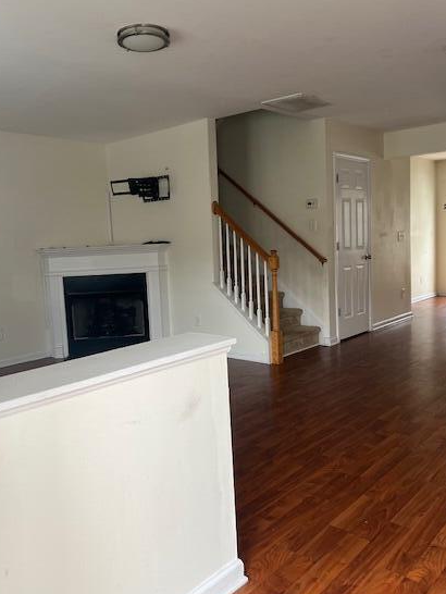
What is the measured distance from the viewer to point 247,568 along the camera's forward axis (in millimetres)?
1975

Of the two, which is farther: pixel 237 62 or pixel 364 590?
pixel 237 62

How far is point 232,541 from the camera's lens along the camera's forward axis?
187 cm

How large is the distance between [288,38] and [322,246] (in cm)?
288

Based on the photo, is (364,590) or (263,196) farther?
(263,196)

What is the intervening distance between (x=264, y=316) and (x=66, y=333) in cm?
228

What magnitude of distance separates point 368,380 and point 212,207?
7.69ft

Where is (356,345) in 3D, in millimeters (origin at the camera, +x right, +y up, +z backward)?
(1488, -540, -5805)

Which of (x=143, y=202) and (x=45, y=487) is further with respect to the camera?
(x=143, y=202)

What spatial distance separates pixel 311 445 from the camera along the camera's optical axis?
3.14 metres

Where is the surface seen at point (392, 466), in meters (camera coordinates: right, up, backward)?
(0.91, -0.91, -2.81)

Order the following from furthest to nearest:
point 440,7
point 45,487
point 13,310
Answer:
1. point 13,310
2. point 440,7
3. point 45,487

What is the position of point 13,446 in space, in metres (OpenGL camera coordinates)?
(-0.51, -0.36, -1.23)

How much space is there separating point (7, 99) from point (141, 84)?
1169mm

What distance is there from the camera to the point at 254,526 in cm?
227

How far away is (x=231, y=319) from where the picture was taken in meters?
5.38

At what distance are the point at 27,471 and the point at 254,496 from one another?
1.51 meters

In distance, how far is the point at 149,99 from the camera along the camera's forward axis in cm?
432

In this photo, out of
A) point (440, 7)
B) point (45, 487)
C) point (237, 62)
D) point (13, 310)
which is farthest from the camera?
point (13, 310)

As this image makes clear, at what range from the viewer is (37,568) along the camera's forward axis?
130cm

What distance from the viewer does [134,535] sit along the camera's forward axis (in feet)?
5.03

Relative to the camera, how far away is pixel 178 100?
442 cm

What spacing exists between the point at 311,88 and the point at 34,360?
3.97 m
